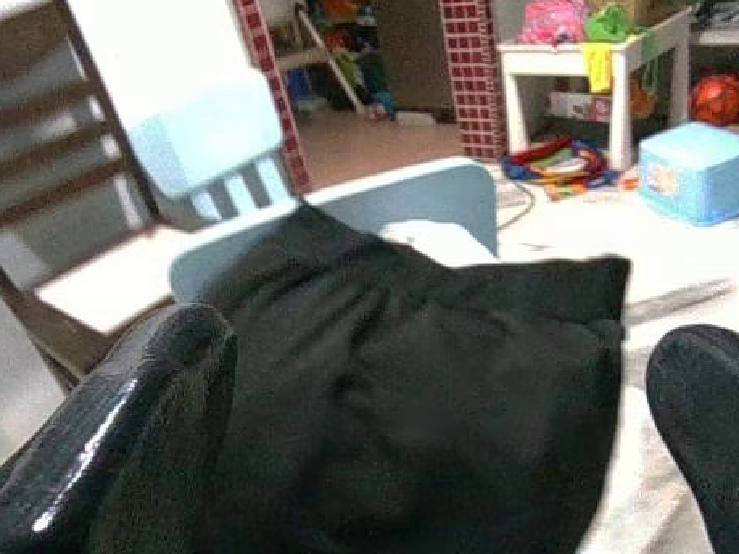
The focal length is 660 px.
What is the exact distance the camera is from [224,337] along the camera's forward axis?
0.097m

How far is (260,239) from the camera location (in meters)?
0.682

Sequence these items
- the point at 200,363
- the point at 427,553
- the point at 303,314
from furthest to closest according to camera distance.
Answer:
the point at 303,314 → the point at 427,553 → the point at 200,363

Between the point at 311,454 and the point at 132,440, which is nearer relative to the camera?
the point at 132,440

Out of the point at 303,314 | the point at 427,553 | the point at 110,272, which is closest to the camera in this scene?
the point at 427,553

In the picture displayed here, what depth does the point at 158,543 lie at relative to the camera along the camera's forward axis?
7.3 cm

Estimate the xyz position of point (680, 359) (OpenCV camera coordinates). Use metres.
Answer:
(0.044, 0.012, 0.090)

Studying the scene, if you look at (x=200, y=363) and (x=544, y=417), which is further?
(x=544, y=417)

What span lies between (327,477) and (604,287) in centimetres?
22.3

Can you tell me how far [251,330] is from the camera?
0.480 metres

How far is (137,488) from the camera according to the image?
67 millimetres

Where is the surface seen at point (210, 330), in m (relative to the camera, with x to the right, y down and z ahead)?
(-0.022, 0.007, 0.092)

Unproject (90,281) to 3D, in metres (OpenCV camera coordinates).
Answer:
(-0.473, 0.008, 1.153)

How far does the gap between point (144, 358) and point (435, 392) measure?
0.334 meters

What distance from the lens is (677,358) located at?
0.298 ft

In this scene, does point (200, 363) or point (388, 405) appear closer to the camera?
point (200, 363)

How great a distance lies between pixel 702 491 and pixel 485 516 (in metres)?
0.295

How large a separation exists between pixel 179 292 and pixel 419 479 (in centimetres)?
39.5

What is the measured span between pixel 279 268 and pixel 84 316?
61.7 centimetres

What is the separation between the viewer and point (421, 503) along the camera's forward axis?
0.368 meters

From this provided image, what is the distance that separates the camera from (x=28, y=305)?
44.29 inches

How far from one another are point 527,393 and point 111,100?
3.720 ft

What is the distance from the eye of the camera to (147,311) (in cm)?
101.2
